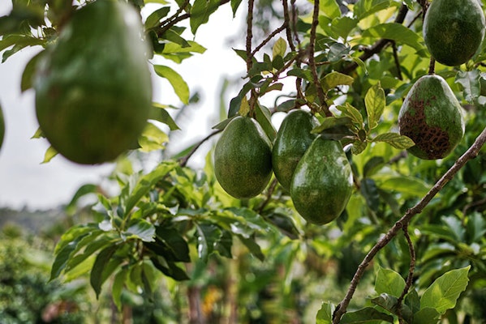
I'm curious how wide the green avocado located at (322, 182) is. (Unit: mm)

82 millimetres

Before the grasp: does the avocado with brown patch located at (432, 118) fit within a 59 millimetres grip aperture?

no

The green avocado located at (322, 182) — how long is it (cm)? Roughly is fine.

12 centimetres

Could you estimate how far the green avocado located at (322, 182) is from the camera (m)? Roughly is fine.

1.07 metres

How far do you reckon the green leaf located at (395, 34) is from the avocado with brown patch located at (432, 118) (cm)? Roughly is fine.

27 centimetres

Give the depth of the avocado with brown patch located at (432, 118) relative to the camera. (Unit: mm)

1165 millimetres

